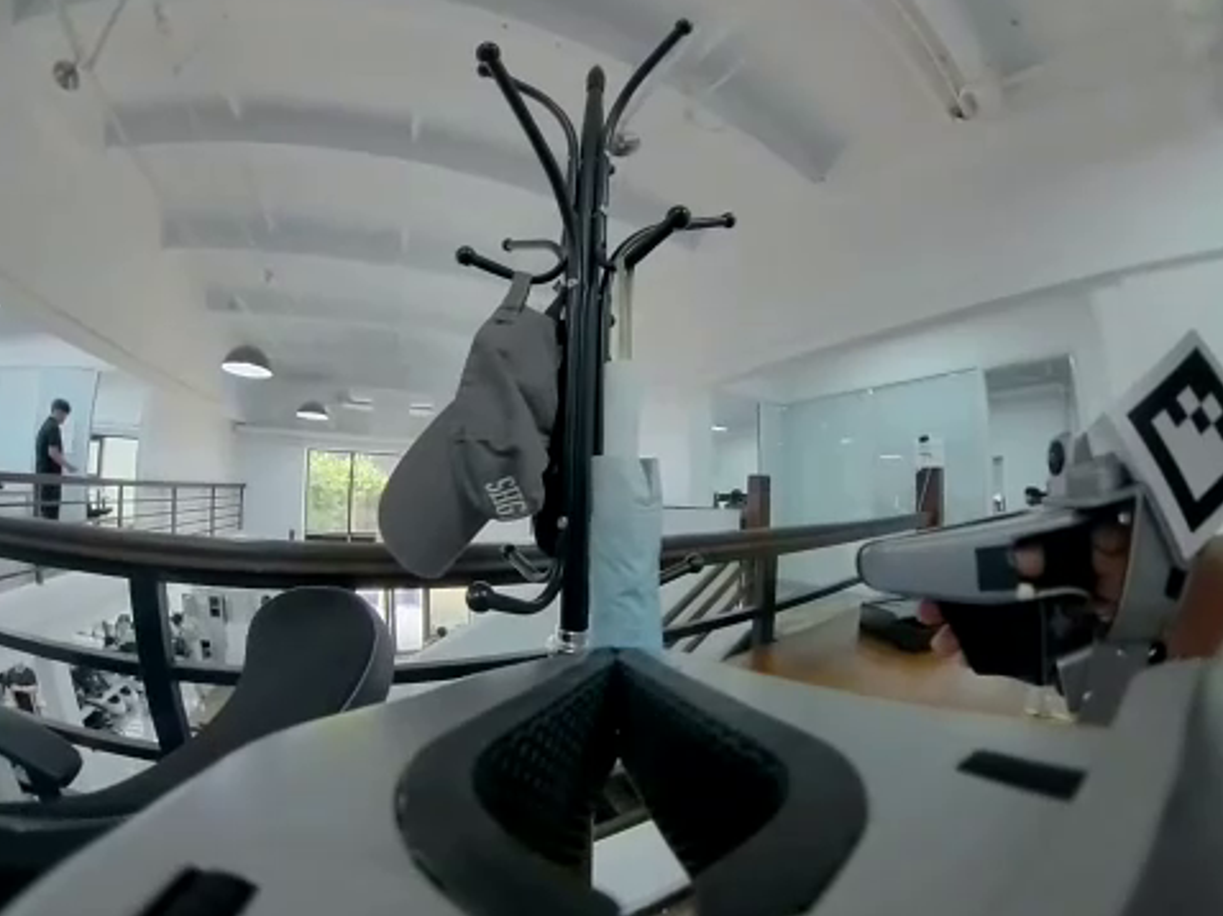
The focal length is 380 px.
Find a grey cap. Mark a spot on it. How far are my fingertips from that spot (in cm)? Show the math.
Where the fingertips would meet: pixel (640, 633), depth ≈ 11.0 cm
Grey cap: pixel (474, 469), depth ≈ 30.0 cm
Ahead = object depth − fingertip depth = 30.0 − 11.0 = 19.0 cm
Right of the fingertips ≈ -12.0 cm
Down from the fingertips ≈ -4.3 cm
Distance = √(ahead² + right² + down²) = √(19.0² + (-12.0)² + (-4.3)²) = 22.9 cm
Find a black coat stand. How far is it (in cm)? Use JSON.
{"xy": [592, 308], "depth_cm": 38.2}
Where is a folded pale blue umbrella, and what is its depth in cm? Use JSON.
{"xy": [620, 551], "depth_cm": 29.6}
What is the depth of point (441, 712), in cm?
6.7
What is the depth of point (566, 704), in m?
0.078
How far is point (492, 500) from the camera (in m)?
0.310
